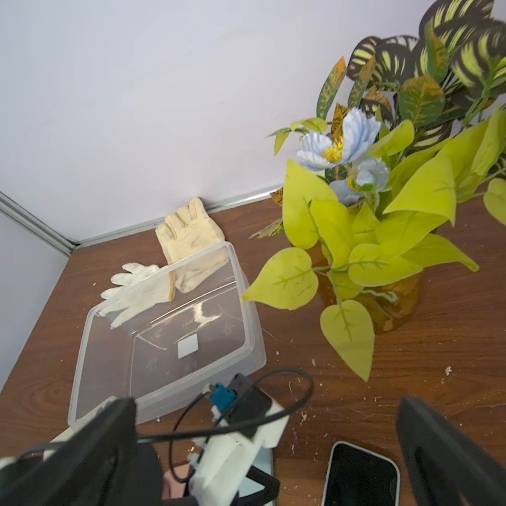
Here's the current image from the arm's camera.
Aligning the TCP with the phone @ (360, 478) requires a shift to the right.
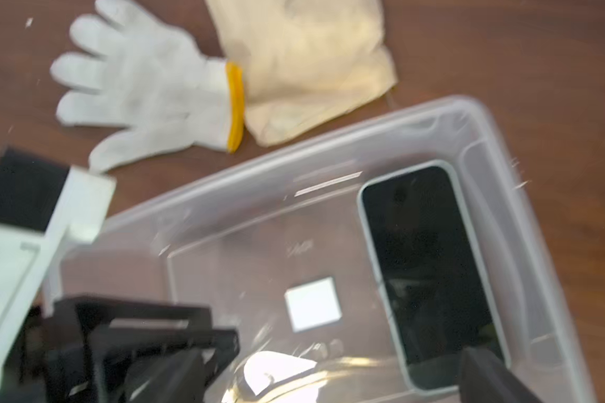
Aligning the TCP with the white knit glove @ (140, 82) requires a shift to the left.
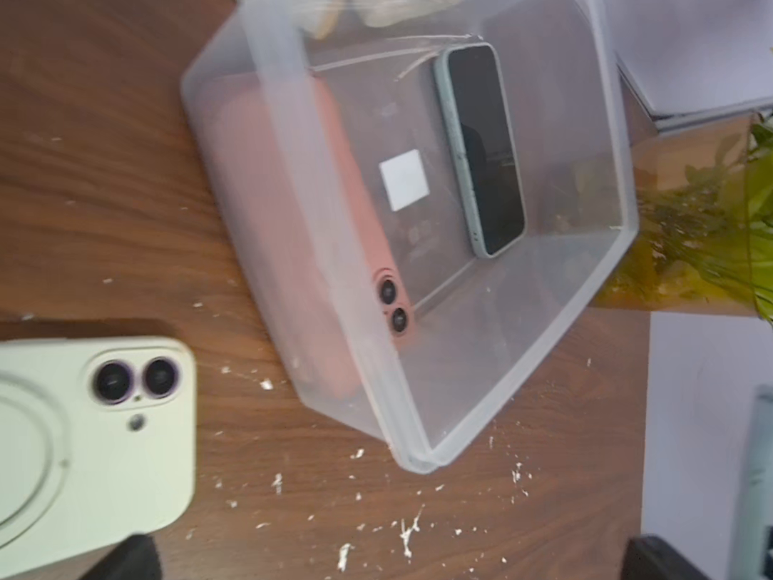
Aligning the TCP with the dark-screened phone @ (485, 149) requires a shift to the right.
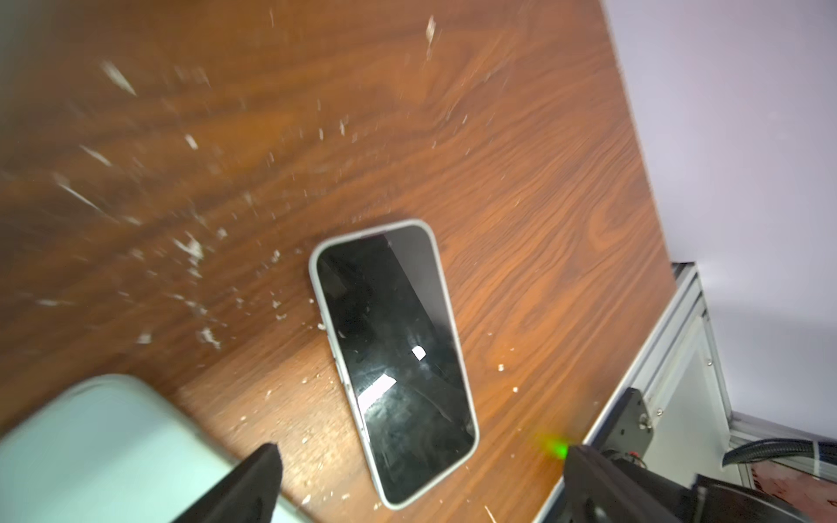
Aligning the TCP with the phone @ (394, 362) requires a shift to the left.
